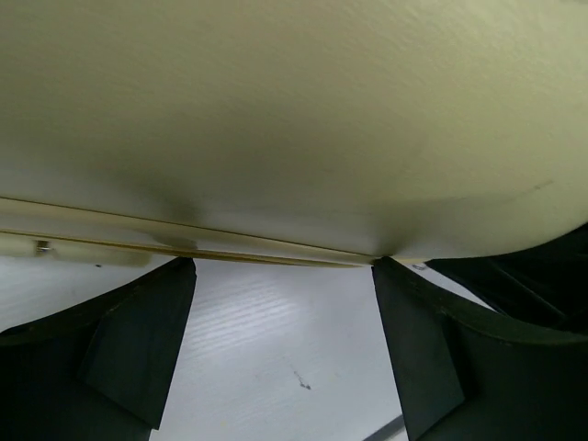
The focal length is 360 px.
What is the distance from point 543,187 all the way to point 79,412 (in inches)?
5.00

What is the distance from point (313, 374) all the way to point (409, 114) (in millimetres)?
269

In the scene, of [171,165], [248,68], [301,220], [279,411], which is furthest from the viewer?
[279,411]

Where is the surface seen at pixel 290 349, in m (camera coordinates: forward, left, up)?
(0.288, 0.005, -0.099)

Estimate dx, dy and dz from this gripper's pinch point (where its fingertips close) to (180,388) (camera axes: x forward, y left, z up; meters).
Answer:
(0.091, 0.072, -0.093)

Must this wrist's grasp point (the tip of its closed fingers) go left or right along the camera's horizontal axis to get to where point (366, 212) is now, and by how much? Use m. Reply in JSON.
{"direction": "right", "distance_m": 0.026}

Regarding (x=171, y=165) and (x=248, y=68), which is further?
(x=171, y=165)

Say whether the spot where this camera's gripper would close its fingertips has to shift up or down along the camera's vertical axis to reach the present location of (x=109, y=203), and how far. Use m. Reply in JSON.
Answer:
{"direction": "up", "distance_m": 0.022}

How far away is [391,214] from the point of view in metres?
0.107

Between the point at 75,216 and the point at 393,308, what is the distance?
0.344 ft

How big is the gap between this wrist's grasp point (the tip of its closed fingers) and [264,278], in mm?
135

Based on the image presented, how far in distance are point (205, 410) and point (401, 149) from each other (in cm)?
23.9

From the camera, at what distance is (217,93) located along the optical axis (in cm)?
6.3

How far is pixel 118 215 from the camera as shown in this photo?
9.9 cm

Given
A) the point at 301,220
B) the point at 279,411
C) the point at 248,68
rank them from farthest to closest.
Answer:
the point at 279,411, the point at 301,220, the point at 248,68

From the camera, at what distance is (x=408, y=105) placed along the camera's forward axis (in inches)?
2.69

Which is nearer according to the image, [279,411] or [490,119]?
[490,119]

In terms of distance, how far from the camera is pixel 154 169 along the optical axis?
8.1 centimetres

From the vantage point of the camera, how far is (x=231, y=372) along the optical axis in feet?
0.853

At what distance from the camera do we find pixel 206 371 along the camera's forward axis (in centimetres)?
25.1

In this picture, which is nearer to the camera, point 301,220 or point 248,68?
point 248,68

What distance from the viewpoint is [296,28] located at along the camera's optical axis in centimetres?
5.4

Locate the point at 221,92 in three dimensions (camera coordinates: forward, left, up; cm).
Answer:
(6.3, 1.3, 2.3)

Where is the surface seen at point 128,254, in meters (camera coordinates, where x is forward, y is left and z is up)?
(0.228, 0.107, -0.018)

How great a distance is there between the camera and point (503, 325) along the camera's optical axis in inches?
3.10

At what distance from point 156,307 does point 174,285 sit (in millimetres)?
17
